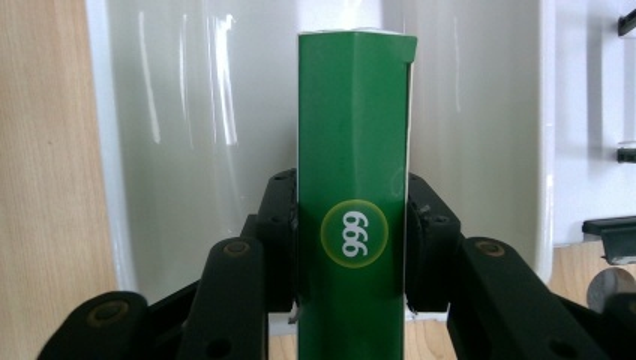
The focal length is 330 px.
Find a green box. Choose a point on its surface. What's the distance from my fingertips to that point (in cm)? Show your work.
Where the fingertips would meet: at (342, 204), depth ≈ 11.2 cm
Green box: at (354, 69), depth ≈ 7.8 cm
Forward = object depth − fingertip depth = 7.8 − 11.2 = -3.4 cm
Right of the fingertips ≈ 0.0 cm
Down from the fingertips ≈ -3.5 cm
Straight-line distance = √(forward² + right² + down²) = √((-3.4)² + 0.0² + (-3.5)²) = 4.9 cm
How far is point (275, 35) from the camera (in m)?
0.240
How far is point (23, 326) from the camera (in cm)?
24.4
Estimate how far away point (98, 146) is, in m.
0.239
